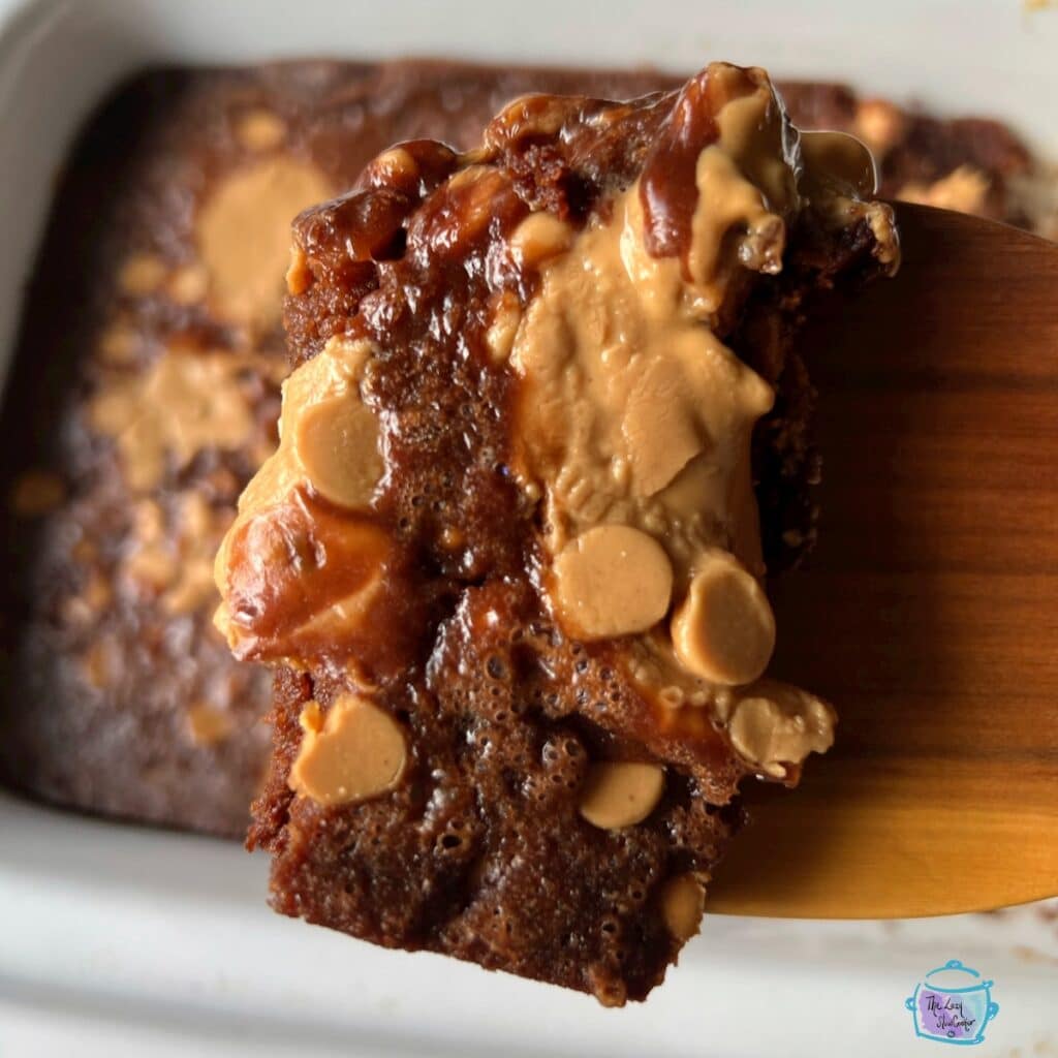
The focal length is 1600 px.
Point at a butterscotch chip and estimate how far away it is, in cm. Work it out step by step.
Position in the image: (723, 623)
Endpoints: (718, 550), (729, 685)
Span in the image = √((729 - 718)² + (685 - 550)²) = 135 px
Actual span ≈ 1.1 cm
Distance = focal length × actual span / span in the image = 1600 × 1.1 / 135 = 13.0 cm
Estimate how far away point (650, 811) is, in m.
0.141
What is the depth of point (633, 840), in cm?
14.2
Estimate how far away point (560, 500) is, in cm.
13.6
